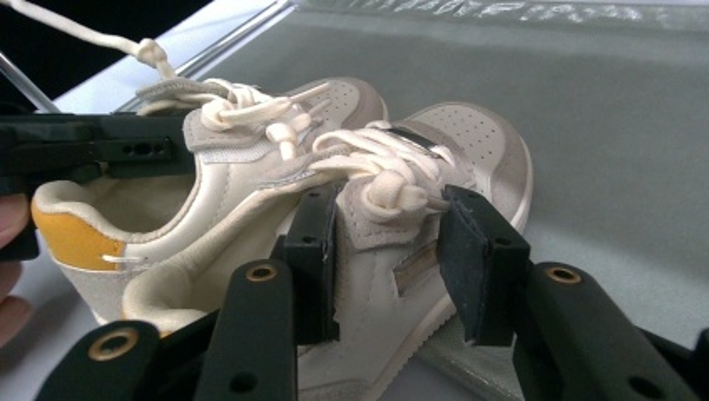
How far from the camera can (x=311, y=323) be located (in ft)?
0.244

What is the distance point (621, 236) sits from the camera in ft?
0.472

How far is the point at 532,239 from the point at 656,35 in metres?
0.173

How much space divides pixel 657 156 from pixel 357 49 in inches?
8.43

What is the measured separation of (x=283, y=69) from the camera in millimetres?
302

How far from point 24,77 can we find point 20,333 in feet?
0.569

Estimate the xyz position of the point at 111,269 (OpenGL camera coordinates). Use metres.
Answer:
(-0.066, -0.019, -0.098)

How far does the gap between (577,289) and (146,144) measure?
126 millimetres

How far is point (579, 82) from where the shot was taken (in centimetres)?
20.9

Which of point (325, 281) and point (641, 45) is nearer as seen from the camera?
point (325, 281)

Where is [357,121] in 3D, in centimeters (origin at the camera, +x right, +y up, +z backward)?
(0.1, 3.6, -16.7)

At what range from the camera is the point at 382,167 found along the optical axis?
3.98 inches

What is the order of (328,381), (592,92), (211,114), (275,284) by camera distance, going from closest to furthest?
(275,284), (328,381), (211,114), (592,92)

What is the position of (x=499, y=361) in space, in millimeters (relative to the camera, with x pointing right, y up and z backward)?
(50, -55, -124)

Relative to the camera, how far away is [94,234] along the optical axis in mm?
96

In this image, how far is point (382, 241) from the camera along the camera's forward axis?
0.296ft

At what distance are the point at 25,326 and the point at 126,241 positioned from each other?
0.504ft

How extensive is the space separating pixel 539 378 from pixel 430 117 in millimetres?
111

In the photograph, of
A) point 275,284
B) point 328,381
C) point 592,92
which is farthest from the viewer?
point 592,92

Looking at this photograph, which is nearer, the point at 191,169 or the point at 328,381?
the point at 328,381

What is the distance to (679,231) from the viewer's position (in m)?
0.140

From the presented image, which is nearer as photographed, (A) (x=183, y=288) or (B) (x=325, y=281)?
(B) (x=325, y=281)

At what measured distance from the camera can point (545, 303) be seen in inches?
2.44
